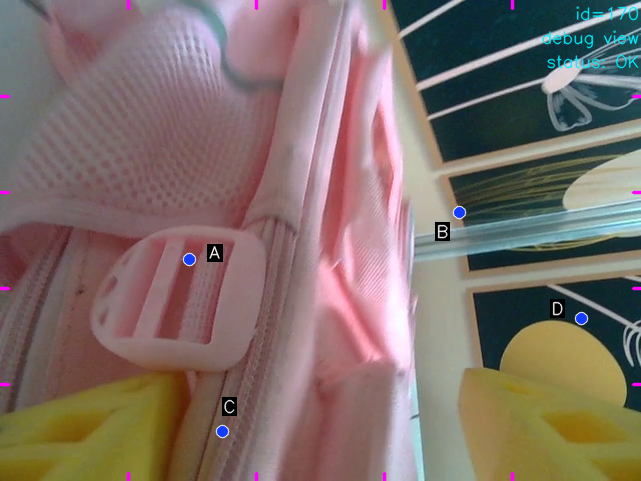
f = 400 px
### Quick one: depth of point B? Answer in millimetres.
697 mm.

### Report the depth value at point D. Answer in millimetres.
666 mm.

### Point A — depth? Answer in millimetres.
90 mm.

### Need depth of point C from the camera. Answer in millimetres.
75 mm.

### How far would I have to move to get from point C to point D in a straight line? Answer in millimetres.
758 mm.

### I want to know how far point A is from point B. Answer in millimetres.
669 mm.

